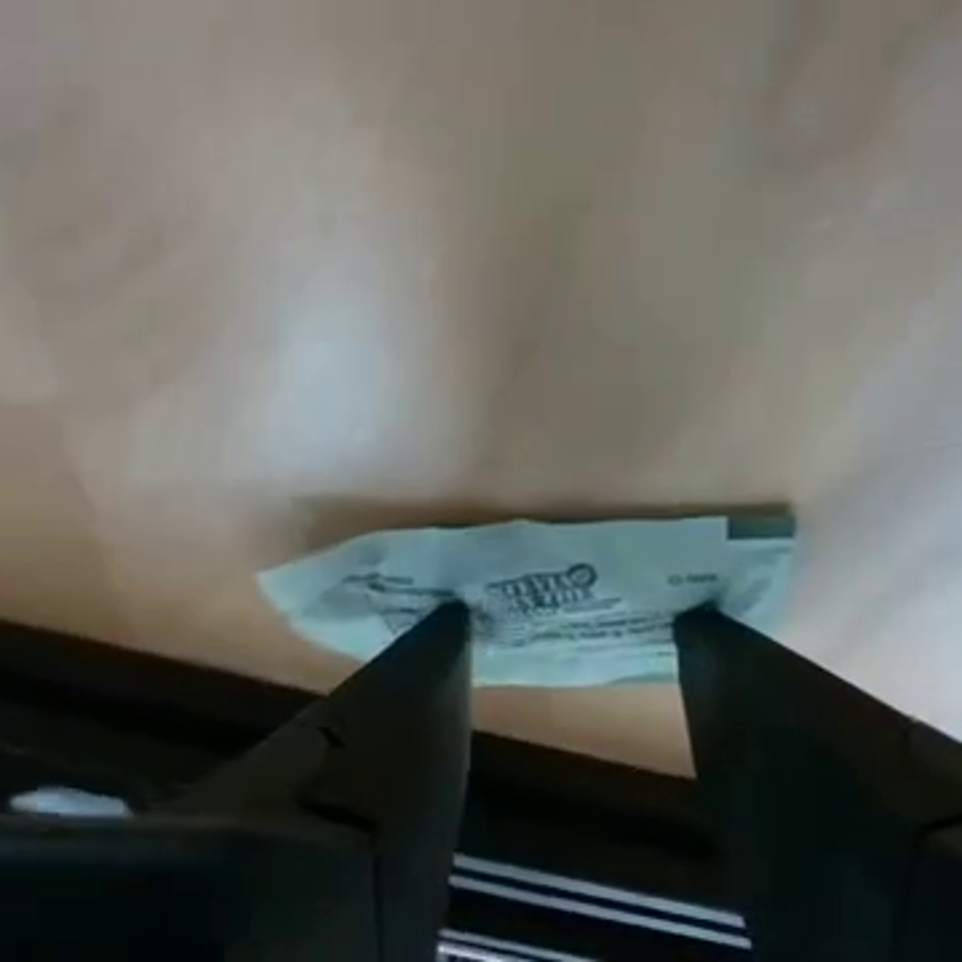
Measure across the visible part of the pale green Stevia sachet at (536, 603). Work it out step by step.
Physical size: about 5.8 cm
Opposite edges: (280, 613), (782, 594)
Size in the image = sqrt((782 - 280)^2 + (613 - 594)^2) = 502 px
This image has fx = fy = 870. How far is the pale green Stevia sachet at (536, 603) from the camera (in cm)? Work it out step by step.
Depth = focal length * physical size / size in the image = 870 * 5.8 / 502 = 10.1 cm
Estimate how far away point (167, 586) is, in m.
0.104
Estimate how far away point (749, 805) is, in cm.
8.2
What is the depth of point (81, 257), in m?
0.069
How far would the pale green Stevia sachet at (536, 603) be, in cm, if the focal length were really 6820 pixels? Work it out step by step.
Depth = focal length * physical size / size in the image = 6820 * 5.8 / 502 = 78.8 cm
